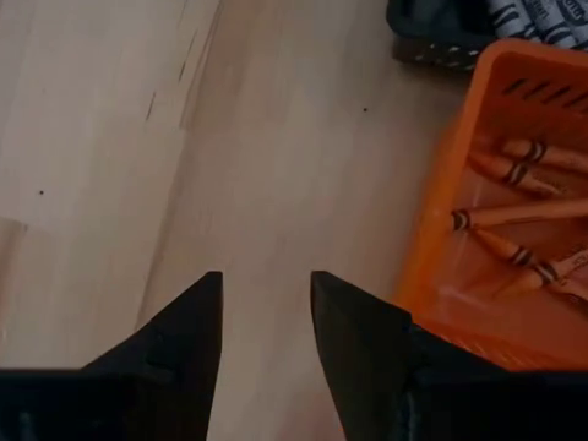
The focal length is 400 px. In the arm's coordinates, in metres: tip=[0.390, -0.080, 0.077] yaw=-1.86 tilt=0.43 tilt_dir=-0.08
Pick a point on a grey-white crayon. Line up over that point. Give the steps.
Grey-white crayon: pixel (546, 17)
Going straight down, the gripper lands at: (275, 277)
Error right in the image ≈ 0.113 m
Error up in the image ≈ 0.109 m
Image right, in the arm's axes = (cos(yaw), sin(yaw)) = (cos(-1.86), sin(-1.86)) = (-0.285, -0.958)
Image up, in the arm's axes = (-sin(yaw), cos(yaw)) = (0.958, -0.285)
Move = error right · image right + error up · image up = 0.113 · (-0.285, -0.958) + 0.109 · (0.958, -0.285) = (0.072, -0.139) m
New position = tip + move = (0.390, -0.080) + (0.072, -0.139) = (0.462, -0.219) m
Distance to move = √(0.072² + (-0.139)²) = 0.157 m
Lined up to begin with (within 0.02 m)? 0.157 ≥ 0.02, so no
